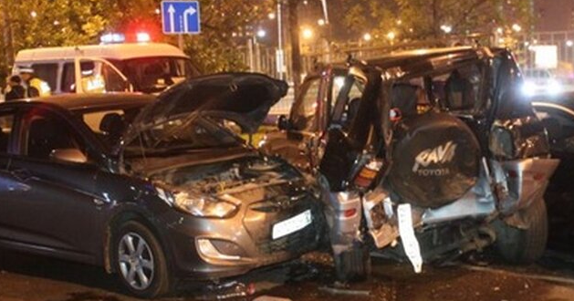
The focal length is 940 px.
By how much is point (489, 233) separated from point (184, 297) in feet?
8.21

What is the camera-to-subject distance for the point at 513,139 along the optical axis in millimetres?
7206

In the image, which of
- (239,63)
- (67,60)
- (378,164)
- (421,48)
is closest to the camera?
(378,164)

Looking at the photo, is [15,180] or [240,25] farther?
[240,25]

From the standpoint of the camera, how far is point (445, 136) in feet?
22.4

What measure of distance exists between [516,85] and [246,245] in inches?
98.3

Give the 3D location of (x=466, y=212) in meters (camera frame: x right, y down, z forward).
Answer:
(1.39, 0.48, 7.20)

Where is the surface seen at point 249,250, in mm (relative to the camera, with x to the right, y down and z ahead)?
(-274, 736, 6907)

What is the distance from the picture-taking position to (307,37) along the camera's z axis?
52456 mm

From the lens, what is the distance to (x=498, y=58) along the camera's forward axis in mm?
7358

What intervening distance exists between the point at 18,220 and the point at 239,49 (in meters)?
16.7

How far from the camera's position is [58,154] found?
7.63 metres

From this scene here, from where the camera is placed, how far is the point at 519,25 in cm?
3017

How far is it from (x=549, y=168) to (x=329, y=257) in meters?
2.20

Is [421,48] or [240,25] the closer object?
[421,48]

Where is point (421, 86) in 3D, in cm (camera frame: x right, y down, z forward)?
(114, -54, 790)

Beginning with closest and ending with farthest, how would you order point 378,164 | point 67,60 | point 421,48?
point 378,164 → point 421,48 → point 67,60

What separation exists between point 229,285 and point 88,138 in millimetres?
1625

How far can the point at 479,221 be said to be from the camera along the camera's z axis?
7.34m

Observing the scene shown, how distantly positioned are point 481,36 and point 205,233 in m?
3.30

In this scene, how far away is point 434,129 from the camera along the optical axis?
22.3 feet

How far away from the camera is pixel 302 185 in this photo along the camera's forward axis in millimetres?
7460

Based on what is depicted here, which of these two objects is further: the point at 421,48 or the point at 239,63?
the point at 239,63
